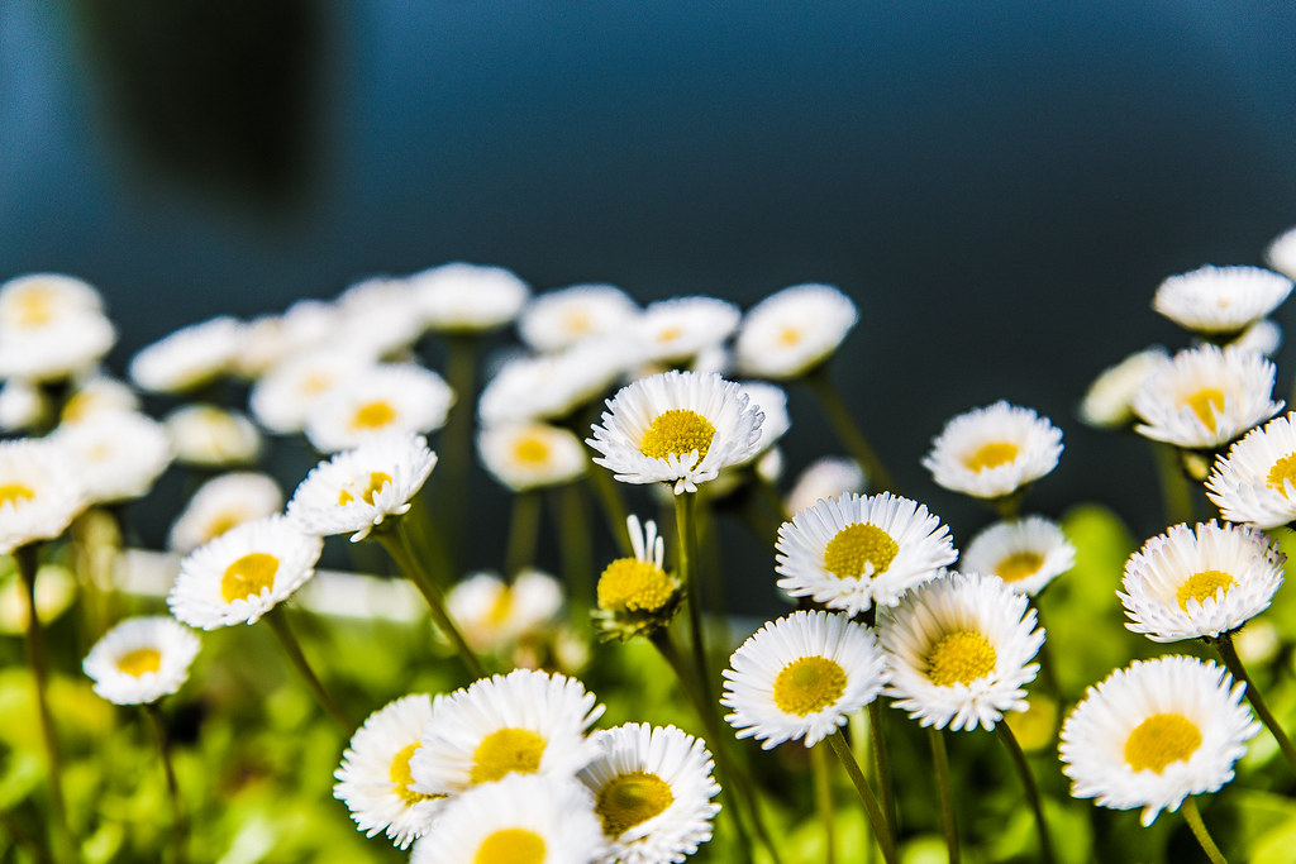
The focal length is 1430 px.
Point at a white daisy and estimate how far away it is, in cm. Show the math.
Location: (1156, 735)
Edges: (1063, 771), (1242, 703)
Size in pixels = sqrt((1242 - 1063)^2 + (771 - 703)^2) = 191 px
True size: about 2.3 cm
Depth = focal length * true size / size in pixels = 1430 * 2.3 / 191 = 17.2 cm
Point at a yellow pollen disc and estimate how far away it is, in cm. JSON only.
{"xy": [809, 686], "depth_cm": 17.1}
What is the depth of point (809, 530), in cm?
18.1
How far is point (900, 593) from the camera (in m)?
0.173
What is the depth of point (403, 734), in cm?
20.0
